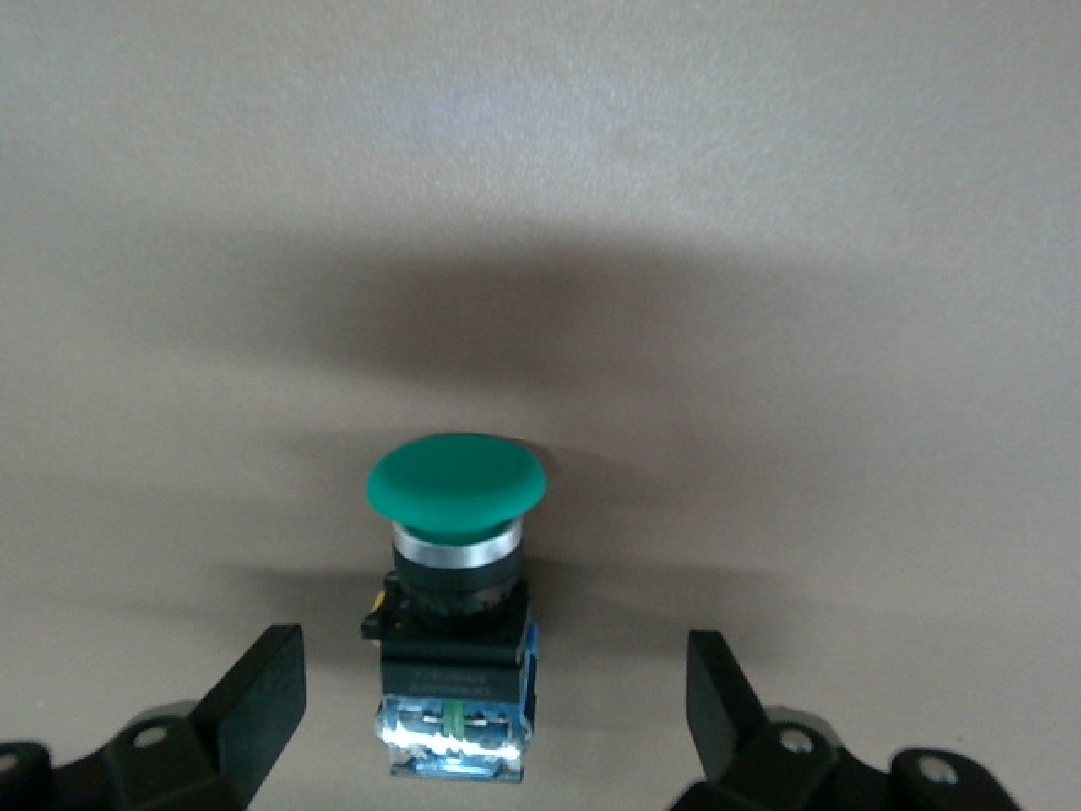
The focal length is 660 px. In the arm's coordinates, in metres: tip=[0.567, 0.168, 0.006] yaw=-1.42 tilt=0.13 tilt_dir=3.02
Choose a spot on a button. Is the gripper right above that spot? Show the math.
Button: at (453, 592)
Spot straight below the gripper: (501, 646)
Error right in the picture ≈ -0.008 m
Error up in the picture ≈ 0.027 m
Picture right, in the arm's axes = (cos(yaw), sin(yaw)) = (cos(-1.42), sin(-1.42)) = (0.150, -0.989)
Picture up, in the arm's axes = (-sin(yaw), cos(yaw)) = (0.989, 0.150)
Move = error right × picture right + error up × picture up = -0.008 × (0.150, -0.989) + 0.027 × (0.989, 0.150) = (0.026, 0.012) m
Target = tip + move = (0.567, 0.168) + (0.026, 0.012) = (0.593, 0.180) m
Distance to move = √(0.026² + 0.012²) = 0.029 m
Lined up (within 0.02 m)? 0.029 ≥ 0.02, so no
